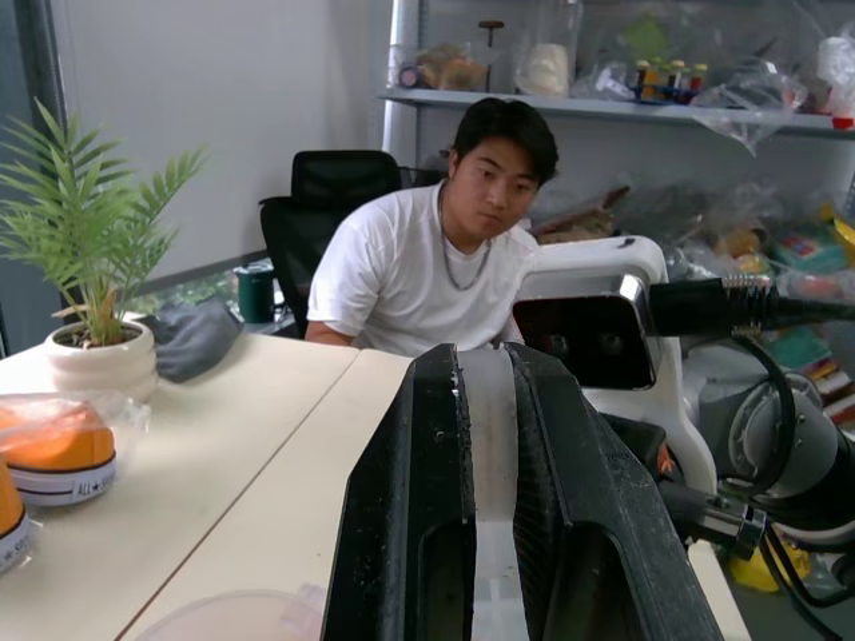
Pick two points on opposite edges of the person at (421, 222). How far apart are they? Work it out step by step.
Real size ≈ 40.3 cm
Edge pixels: (355, 209), (538, 245)
Size in the image = √((538 − 355)² + (245 − 209)²) = 187 px
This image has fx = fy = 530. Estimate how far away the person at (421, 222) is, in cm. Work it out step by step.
Distance = focal length × real size / size in the image = 530 × 40.3 / 187 = 114.2 cm
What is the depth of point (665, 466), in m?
0.165
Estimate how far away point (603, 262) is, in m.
0.162
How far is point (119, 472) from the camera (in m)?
0.420
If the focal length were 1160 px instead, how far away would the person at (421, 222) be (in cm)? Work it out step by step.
Distance = focal length × real size / size in the image = 1160 × 40.3 / 187 = 250.0 cm
